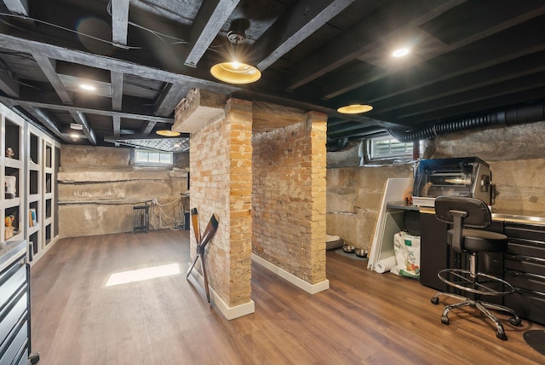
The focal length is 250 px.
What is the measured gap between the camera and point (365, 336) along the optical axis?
2.23 m

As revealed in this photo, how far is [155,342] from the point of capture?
218 cm

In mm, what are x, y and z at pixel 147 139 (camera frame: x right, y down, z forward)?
(-2624, -904, 5227)

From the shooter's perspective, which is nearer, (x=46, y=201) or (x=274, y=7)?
(x=274, y=7)

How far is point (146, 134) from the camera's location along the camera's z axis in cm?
520

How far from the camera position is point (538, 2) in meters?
1.38

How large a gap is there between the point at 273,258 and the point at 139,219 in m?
4.92

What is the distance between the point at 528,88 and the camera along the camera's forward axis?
2.53 meters

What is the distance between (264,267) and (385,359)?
226 cm

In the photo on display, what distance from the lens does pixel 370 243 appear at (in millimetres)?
4258

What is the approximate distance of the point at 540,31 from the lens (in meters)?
1.78

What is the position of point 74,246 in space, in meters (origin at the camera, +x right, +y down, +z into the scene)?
(-4.26, 1.38, 5.35)

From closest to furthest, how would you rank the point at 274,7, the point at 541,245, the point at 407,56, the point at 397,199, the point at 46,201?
the point at 274,7 → the point at 407,56 → the point at 541,245 → the point at 397,199 → the point at 46,201

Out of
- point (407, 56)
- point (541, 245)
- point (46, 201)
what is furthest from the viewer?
point (46, 201)

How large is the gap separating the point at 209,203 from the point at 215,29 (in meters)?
2.01

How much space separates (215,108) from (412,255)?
3308 mm

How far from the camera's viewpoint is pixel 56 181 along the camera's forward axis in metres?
6.12

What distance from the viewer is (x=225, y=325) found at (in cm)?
242

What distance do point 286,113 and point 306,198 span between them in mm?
1068

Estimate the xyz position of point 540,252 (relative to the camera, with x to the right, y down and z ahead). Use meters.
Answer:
(2.62, 0.68, 2.43)

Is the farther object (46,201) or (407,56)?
(46,201)

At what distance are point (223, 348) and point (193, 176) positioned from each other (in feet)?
7.65

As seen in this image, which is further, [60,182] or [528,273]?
[60,182]
